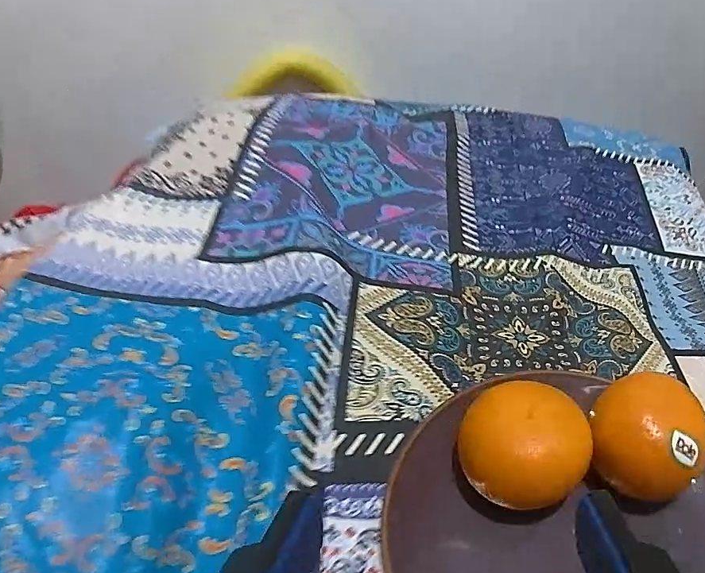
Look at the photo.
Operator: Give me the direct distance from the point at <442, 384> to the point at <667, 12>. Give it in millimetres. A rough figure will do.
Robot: 1410
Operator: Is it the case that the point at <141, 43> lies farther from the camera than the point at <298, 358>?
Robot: yes
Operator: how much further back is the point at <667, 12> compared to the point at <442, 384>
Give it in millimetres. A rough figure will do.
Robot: 754
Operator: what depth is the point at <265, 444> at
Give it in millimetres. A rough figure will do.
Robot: 230
